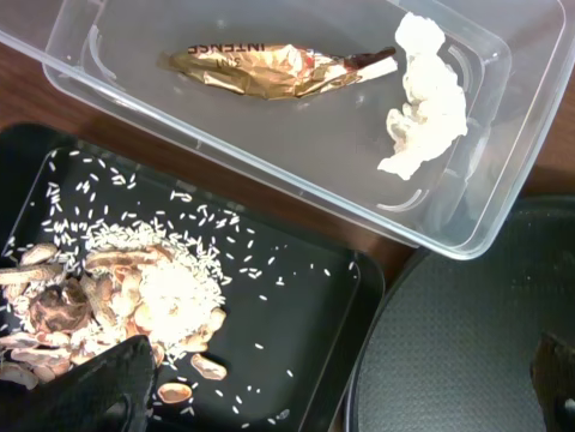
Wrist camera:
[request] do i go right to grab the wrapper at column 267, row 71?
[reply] no
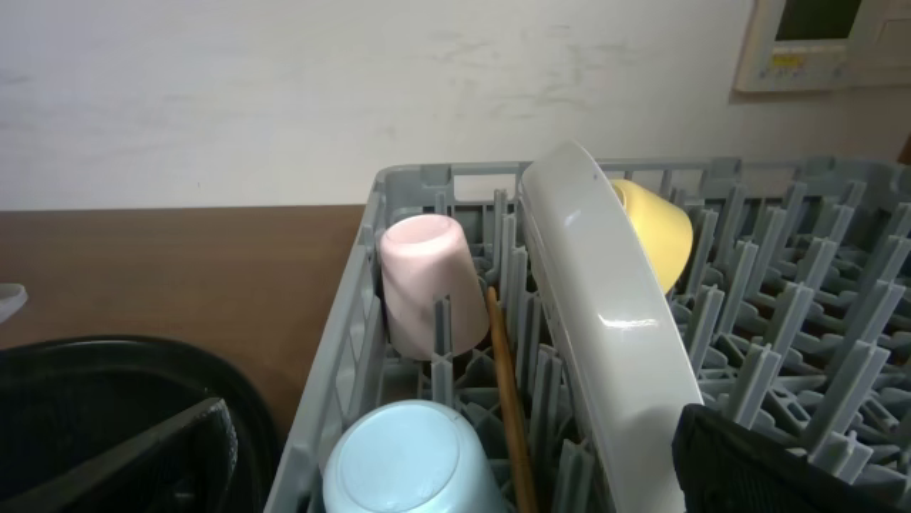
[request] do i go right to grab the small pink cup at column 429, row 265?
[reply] no
